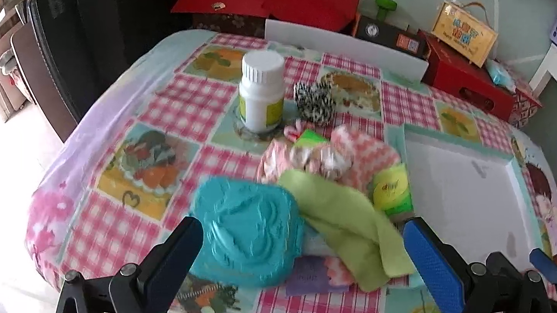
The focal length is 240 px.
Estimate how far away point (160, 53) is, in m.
0.40
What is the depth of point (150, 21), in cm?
50.8
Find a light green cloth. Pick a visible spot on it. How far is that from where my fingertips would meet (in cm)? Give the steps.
Where the fingertips would meet: pixel (301, 213), depth ≈ 13.1 cm
Light green cloth: pixel (364, 238), depth ≈ 20.1 cm
Forward = object depth - fingertip depth = 20.1 - 13.1 = 7.0 cm
Right of the fingertips ≈ 5.7 cm
Down from the fingertips ≈ 4.5 cm
Distance = √(forward² + right² + down²) = √(7.0² + 5.7² + 4.5²) = 10.1 cm
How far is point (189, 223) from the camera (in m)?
0.10
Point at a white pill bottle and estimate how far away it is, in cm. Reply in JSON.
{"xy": [261, 85], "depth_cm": 25.8}
